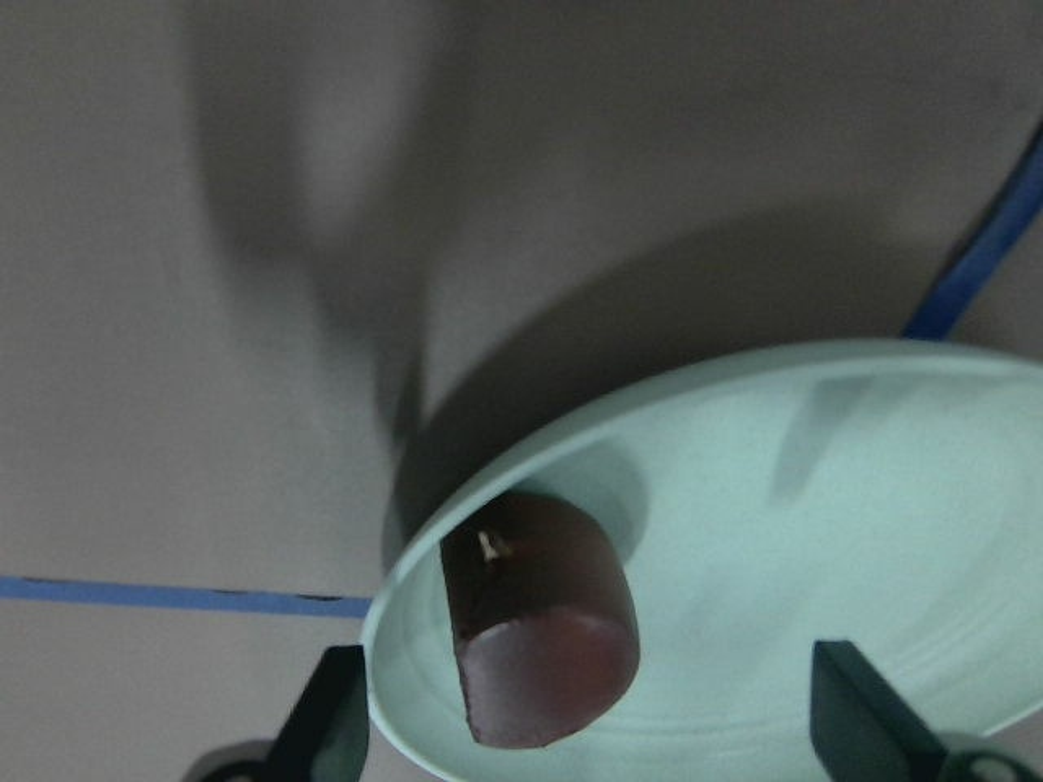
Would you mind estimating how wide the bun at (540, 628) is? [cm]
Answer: 3.9cm
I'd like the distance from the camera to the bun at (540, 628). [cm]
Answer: 14.4cm
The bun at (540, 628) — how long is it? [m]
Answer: 0.058m
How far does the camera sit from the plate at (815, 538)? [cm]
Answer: 19.3cm
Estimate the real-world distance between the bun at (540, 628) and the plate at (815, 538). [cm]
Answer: 8.7cm
